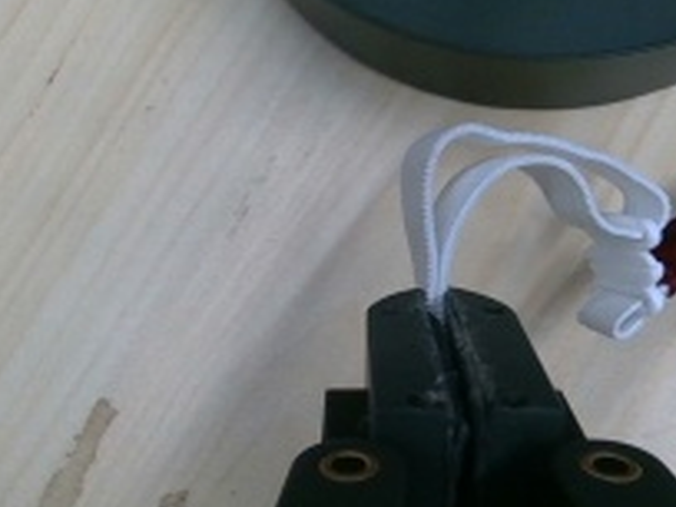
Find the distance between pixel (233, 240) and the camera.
The camera is 16.6 centimetres from pixel (233, 240).
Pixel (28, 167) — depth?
17.7 centimetres, roughly.
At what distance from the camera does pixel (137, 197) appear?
Somewhere near 17.1 centimetres.
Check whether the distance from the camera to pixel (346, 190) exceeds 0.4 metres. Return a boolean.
False
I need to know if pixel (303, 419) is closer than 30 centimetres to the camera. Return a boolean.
True
